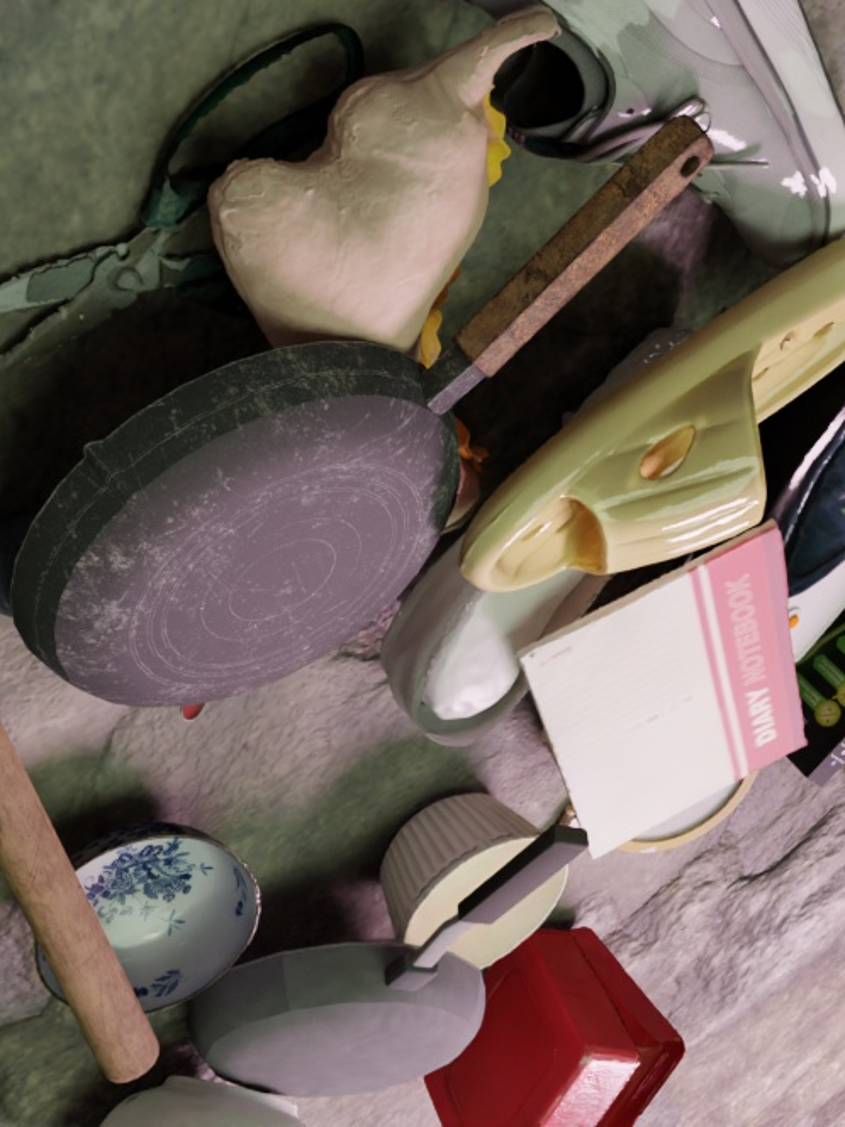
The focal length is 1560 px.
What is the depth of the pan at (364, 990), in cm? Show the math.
Edge pixels: (189, 1021), (588, 846)
Physical size parallel to the image plane ≈ 24.4 cm
Size in pixels = sqrt((588 - 189)^2 + (1021 - 846)^2) = 436 px
Depth = focal length * physical size / size in pixels = 1560 * 24.4 / 436 = 87.3 cm
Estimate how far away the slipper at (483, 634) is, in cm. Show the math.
Edge pixels: (683, 329), (412, 722)
Physical size parallel to the image plane ≈ 24.7 cm
Size in pixels = sqrt((683 - 412)^2 + (722 - 329)^2) = 477 px
Depth = focal length * physical size / size in pixels = 1560 * 24.7 / 477 = 80.8 cm
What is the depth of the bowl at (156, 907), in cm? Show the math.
Edge pixels: (116, 832), (196, 994)
Physical size parallel to the image plane ≈ 9.4 cm
Size in pixels = sqrt((196 - 116)^2 + (994 - 832)^2) = 181 px
Depth = focal length * physical size / size in pixels = 1560 * 9.4 / 181 = 81.0 cm
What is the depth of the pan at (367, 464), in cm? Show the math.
Edge pixels: (25, 536), (708, 163)
Physical size parallel to the image plane ≈ 32.0 cm
Size in pixels = sqrt((708 - 25)^2 + (536 - 163)^2) = 778 px
Depth = focal length * physical size / size in pixels = 1560 * 32.0 / 778 = 64.2 cm
